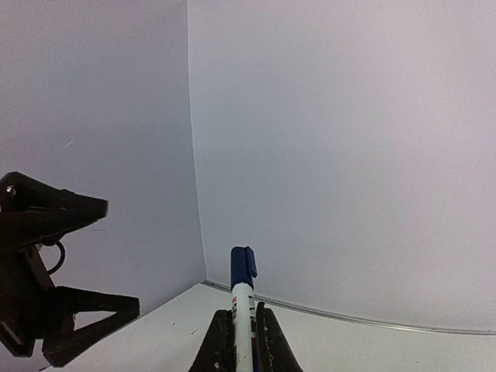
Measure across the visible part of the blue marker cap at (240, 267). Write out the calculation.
True span ≈ 1.2 cm
Edge pixels: (231, 267), (256, 267)
Span in the image = 256 - 231 = 25 px
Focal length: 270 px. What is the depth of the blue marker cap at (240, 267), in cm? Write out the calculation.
Depth = focal length × true span / span in the image = 270 × 1.2 / 25 = 13.0 cm
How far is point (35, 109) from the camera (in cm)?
40.9
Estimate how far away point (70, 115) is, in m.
0.478
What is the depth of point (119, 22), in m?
0.536
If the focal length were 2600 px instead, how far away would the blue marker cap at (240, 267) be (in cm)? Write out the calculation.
Depth = focal length × true span / span in the image = 2600 × 1.2 / 25 = 124.8 cm
